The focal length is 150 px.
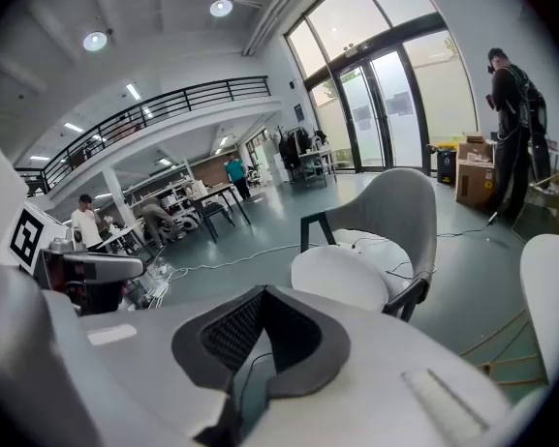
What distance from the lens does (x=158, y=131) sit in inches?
96.77

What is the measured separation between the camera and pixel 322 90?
282.4cm

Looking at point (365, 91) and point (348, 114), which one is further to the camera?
point (348, 114)

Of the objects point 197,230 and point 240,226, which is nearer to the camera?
point 240,226

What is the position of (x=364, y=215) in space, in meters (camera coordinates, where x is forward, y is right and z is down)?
(0.571, 0.357, -0.031)

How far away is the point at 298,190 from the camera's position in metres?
3.368

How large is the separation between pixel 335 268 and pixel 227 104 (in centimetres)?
440.3

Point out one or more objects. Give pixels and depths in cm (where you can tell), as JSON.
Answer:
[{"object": "cushion", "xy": [340, 278], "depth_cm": 51.5}, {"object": "person", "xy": [511, 116]}]

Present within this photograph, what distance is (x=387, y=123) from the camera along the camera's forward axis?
2144mm

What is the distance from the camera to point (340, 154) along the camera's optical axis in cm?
345.8

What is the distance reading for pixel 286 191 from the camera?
3673 millimetres

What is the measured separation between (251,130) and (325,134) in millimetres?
3353

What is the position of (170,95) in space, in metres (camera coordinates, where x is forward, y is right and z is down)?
(2.432, -2.868, -3.391)

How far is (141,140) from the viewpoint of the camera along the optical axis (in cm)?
235.0

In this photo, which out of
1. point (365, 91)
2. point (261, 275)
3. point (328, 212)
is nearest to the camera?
point (328, 212)

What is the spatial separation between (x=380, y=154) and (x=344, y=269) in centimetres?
324.9

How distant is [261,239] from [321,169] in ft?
8.402

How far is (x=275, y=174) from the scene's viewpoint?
4.944 meters
